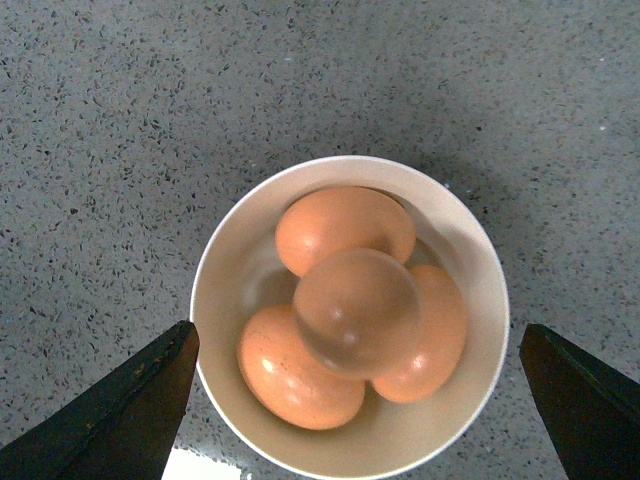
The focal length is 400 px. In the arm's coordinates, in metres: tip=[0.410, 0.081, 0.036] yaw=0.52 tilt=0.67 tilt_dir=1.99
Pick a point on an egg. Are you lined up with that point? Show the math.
Egg: pixel (357, 313)
Spot straight below the gripper: (340, 328)
Error right in the picture ≈ 0.006 m
Error up in the picture ≈ 0.005 m
Picture right, in the arm's axes = (cos(yaw), sin(yaw)) = (cos(0.52), sin(0.52)) = (0.868, 0.497)
Picture up, in the arm's axes = (-sin(yaw), cos(yaw)) = (-0.497, 0.868)
Move = error right × picture right + error up × picture up = 0.006 × (0.868, 0.497) + 0.005 × (-0.497, 0.868) = (0.003, 0.007) m
Goal = tip + move = (0.410, 0.081) + (0.003, 0.007) = (0.413, 0.088) m
Length of the move = √(0.003² + 0.007²) = 0.008 m
Lined up (within 0.02 m)? 0.008 < 0.02, so yes
